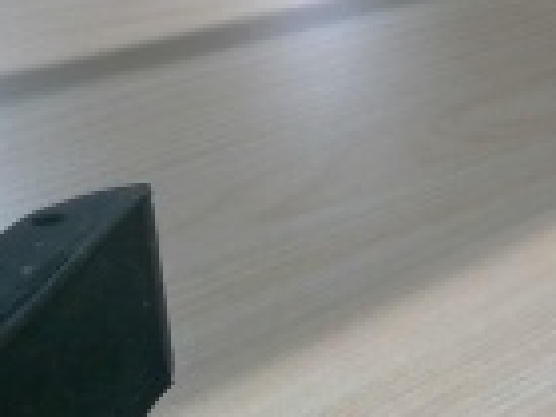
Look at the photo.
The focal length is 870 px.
Point x=403, y=117 has a depth from the camera of 32.2 cm.
In camera coordinates, point x=291, y=188 has a depth of 28.6 cm.
Seen from the camera, point x=339, y=41 lies further off than point x=176, y=303 by about 15.7 cm.
The distance between the lens and point x=498, y=339 is 21.1 cm.
